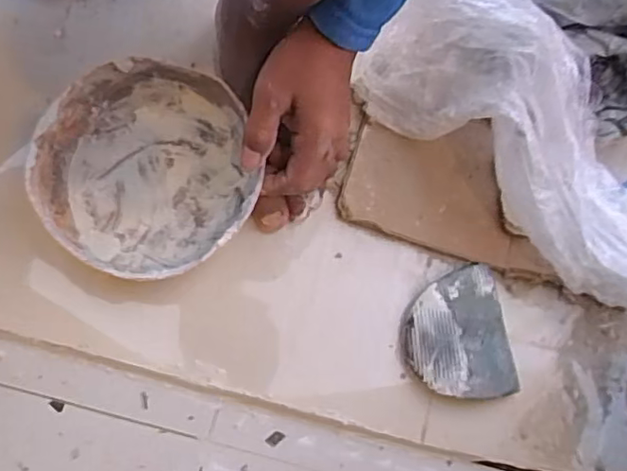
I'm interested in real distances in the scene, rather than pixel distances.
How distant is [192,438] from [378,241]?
229 mm

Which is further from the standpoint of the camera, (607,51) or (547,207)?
(607,51)

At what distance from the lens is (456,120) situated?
19.54 inches

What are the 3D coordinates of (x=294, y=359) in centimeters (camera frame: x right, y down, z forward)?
(-1.7, 10.3, 48.1)

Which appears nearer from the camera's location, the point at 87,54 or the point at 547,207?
the point at 547,207

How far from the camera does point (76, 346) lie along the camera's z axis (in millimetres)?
453

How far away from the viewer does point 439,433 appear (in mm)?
477

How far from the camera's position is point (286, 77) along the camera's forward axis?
1.372ft

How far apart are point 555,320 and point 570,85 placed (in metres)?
0.190

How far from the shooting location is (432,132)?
20.26 inches

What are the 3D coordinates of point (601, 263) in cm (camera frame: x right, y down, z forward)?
(21.5, 2.3, 48.2)

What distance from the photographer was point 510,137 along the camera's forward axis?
0.473 m

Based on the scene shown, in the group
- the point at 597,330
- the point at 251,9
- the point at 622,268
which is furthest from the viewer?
the point at 597,330

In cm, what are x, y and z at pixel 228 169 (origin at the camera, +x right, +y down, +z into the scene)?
(-7.3, -5.4, 48.9)

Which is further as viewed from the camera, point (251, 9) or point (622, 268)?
point (622, 268)

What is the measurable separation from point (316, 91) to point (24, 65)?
0.293m

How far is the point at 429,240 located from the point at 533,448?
0.188 m

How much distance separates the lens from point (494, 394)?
48.3 cm

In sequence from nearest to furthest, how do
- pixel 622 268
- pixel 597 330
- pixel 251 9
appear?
pixel 251 9
pixel 622 268
pixel 597 330

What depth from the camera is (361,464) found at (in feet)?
1.559

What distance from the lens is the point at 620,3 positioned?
20.84 inches

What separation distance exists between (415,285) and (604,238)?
0.147 m

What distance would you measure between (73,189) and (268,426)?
10.22 inches
